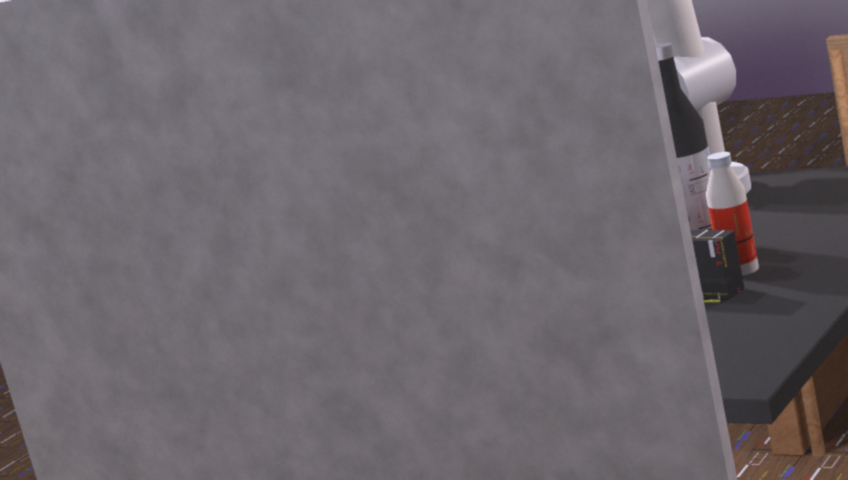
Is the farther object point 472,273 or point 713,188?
point 713,188

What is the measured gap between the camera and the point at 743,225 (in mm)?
2239

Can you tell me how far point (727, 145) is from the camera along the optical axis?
6.45 metres

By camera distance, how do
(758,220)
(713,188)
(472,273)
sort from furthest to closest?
1. (758,220)
2. (713,188)
3. (472,273)

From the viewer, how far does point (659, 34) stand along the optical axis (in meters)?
2.55

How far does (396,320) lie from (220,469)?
1.247 ft

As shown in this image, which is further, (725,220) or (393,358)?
(725,220)

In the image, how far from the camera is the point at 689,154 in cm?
231.7

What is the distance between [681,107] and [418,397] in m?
0.65

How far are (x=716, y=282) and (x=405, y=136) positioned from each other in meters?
0.58

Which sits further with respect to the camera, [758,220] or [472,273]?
[758,220]

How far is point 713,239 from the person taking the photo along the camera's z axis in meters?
2.17

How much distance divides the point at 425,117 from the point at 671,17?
0.88 m

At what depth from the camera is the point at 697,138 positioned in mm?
2318

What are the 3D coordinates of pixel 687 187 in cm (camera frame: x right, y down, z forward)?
(36.3, -7.2, 232.9)

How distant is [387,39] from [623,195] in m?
0.30

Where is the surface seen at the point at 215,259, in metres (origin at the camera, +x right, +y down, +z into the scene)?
(-0.246, 0.023, 1.998)

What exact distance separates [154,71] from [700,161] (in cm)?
79.3

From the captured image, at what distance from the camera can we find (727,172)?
2.23m

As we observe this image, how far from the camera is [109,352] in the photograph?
7.059ft

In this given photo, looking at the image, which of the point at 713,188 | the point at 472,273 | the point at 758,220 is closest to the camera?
the point at 472,273

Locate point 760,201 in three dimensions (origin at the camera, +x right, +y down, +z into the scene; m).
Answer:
(0.509, -0.058, 2.558)

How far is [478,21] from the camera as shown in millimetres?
1694
